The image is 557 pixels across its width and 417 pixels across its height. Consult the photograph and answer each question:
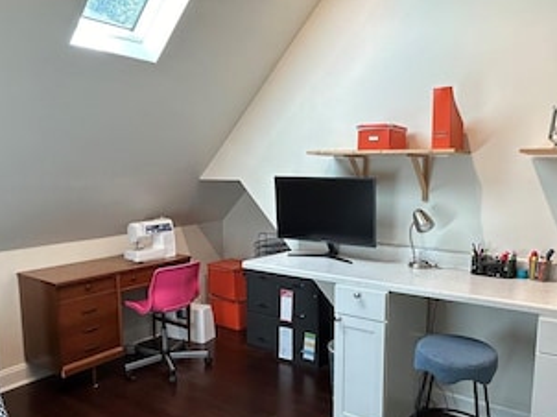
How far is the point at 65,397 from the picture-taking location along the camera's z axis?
10.5 ft

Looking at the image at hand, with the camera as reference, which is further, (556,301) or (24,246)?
(24,246)

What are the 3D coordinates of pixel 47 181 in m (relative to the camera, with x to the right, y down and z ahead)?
(-1.40, -0.15, 3.16)

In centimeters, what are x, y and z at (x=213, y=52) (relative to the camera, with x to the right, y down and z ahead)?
(-39, -94, 312)

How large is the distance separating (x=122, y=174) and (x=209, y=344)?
1555 millimetres

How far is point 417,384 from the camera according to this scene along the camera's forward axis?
279 cm

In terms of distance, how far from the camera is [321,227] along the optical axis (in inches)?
126

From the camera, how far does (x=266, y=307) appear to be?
12.8ft

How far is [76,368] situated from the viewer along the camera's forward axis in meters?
3.30

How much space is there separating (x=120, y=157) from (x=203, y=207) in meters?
1.25

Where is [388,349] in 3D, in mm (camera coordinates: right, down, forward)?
(566, 724, 2489)

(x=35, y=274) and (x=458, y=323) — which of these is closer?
(x=458, y=323)

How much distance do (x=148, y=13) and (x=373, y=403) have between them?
8.02 feet

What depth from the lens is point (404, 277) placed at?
258 cm

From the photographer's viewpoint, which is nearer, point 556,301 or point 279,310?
point 556,301

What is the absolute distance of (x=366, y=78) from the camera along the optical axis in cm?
310

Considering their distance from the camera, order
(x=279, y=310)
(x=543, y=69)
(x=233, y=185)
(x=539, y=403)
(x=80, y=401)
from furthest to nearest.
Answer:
(x=233, y=185) → (x=279, y=310) → (x=80, y=401) → (x=543, y=69) → (x=539, y=403)

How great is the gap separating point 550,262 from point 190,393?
7.50 ft

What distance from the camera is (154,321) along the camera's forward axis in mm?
4158

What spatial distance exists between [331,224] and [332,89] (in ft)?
2.86

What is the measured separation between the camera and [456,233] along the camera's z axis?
9.27 ft

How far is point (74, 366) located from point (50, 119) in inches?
62.6

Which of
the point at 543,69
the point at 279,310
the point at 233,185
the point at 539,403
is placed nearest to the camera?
the point at 539,403
